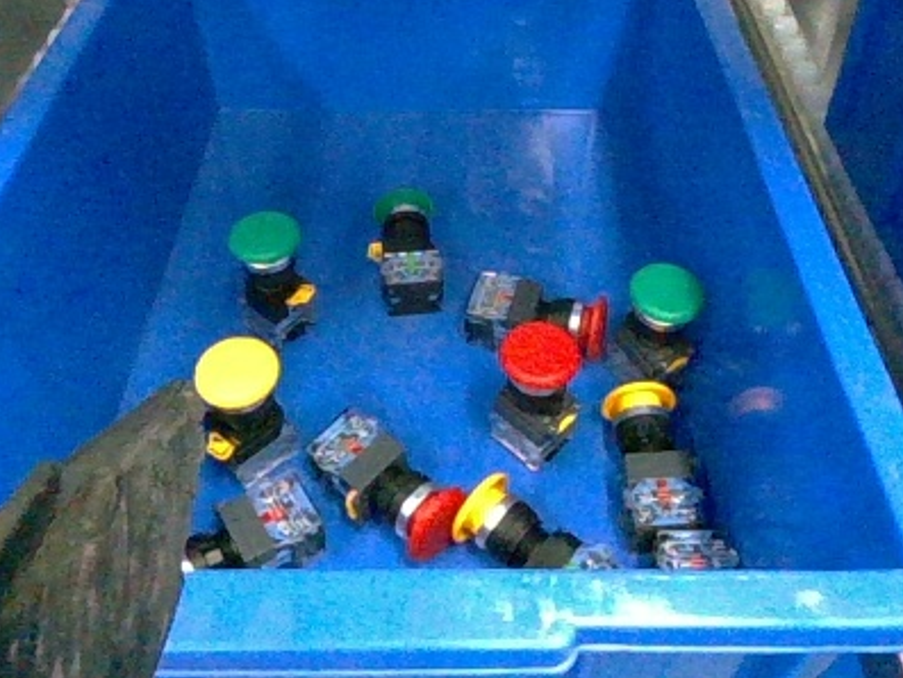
Input: Which side of the red button at (537, 351), right or left in the camera view, faces away from the yellow button at (239, 371)?
Output: Right
Input: To bring the red button at (537, 351) toward the yellow button at (239, 371), should the gripper drag it rightward in the image?
Output: No
